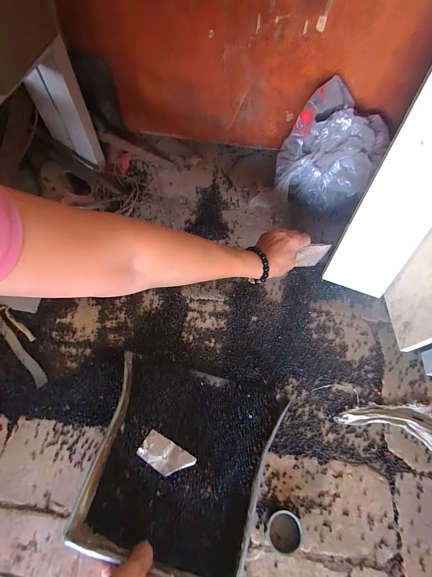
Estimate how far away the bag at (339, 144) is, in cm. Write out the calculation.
Endpoints: (343, 82), (281, 193)
Real size ≈ 25.7 cm
Size in the image = √((343 - 281)² + (193 - 82)²) = 127 px
Focal length ≈ 270 px
Distance from the camera = focal length · real size / size in the image = 270 · 25.7 / 127 = 54.6 cm
